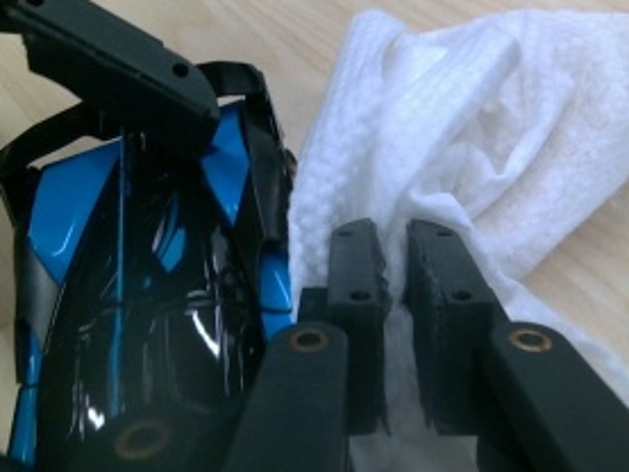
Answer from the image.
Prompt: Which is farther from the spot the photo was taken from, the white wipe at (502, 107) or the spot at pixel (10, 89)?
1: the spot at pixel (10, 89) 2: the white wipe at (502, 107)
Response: 1

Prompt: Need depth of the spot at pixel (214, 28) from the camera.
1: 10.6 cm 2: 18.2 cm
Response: 2

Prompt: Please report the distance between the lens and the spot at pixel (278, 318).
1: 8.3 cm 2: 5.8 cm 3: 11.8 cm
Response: 1

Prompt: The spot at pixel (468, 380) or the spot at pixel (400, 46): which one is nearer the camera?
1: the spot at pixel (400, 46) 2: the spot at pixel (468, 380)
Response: 2

